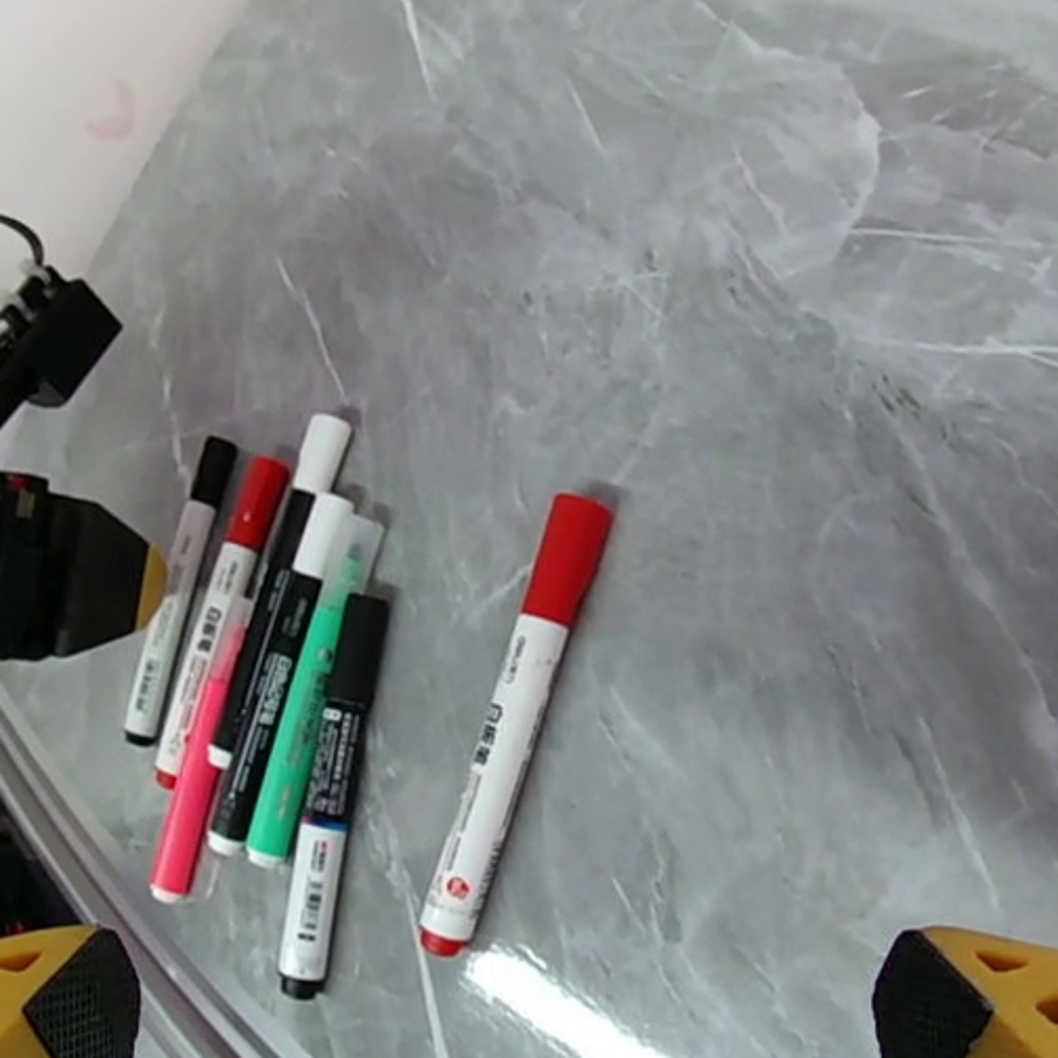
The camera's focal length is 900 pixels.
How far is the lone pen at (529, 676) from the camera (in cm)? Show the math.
Actual span ≈ 14.6 cm
Edges: (441, 956), (587, 496)
Apparent span = sqrt((587 - 441)^2 + (956 - 496)^2) = 483 px
Depth = focal length * actual span / apparent span = 900 * 14.6 / 483 = 27.2 cm
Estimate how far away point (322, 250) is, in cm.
40.9
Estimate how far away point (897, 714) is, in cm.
20.7
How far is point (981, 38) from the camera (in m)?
0.236
